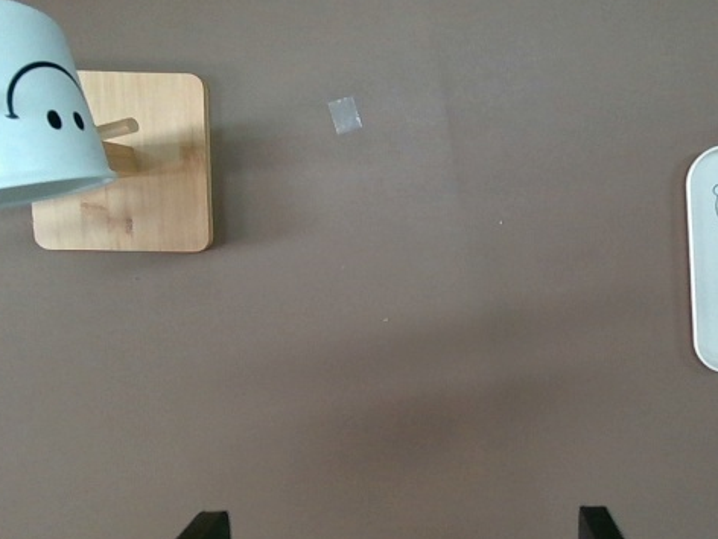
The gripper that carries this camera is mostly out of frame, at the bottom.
If the gripper moves 3in in the direction it points, is it still short of the cup at pixel x=8, y=104, or not? (Y/N)
Y
Left/right offset of the cup at pixel x=8, y=104 with respect to the end effector, in inches? Number only. Positive means right.
-7.6
Vertically, in the gripper's view, how far is the cup at pixel x=8, y=104 from the jaws' center line, in inches? Number only. Count down as positive.
-5.6
